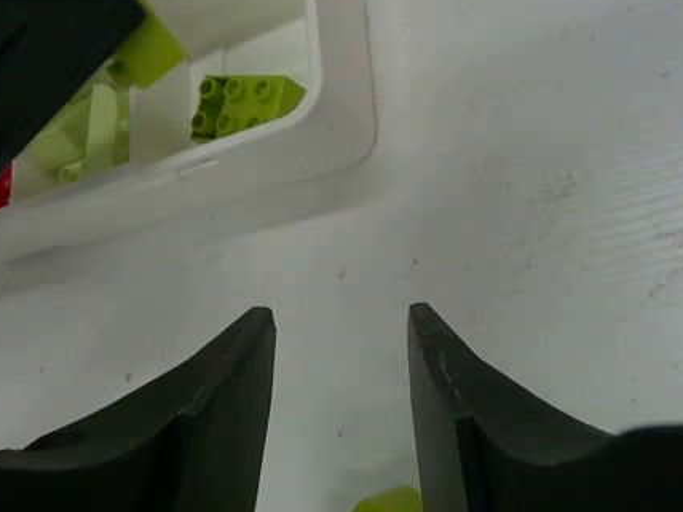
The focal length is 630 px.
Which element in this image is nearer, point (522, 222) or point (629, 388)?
point (629, 388)

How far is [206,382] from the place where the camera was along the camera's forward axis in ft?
0.321

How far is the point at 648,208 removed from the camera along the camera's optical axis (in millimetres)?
203

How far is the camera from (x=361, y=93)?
0.246 metres

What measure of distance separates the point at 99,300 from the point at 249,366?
9.61 inches

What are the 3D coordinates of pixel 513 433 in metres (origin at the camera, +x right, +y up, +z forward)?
(0.021, -0.021, 0.075)

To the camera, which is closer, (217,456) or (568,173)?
(217,456)

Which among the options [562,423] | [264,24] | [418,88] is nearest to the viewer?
[562,423]

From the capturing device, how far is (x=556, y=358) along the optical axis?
0.211 meters

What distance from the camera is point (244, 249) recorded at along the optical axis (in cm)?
28.9

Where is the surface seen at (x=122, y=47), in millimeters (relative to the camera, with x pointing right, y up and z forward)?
(-73, 70, 209)

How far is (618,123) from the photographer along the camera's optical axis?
212 mm

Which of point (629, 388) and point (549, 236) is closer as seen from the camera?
point (629, 388)

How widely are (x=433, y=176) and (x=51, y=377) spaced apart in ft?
0.775

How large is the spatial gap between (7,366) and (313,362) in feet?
0.690

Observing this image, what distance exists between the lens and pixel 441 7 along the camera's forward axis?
257 millimetres

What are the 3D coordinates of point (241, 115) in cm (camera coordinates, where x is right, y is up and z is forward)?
(-4.3, 6.1, 27.3)

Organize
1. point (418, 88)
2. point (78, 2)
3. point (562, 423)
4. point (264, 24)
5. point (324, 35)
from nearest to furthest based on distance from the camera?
point (562, 423), point (78, 2), point (324, 35), point (418, 88), point (264, 24)

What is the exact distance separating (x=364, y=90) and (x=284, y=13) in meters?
0.071

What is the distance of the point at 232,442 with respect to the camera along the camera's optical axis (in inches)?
4.02

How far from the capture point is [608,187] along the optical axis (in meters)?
0.211
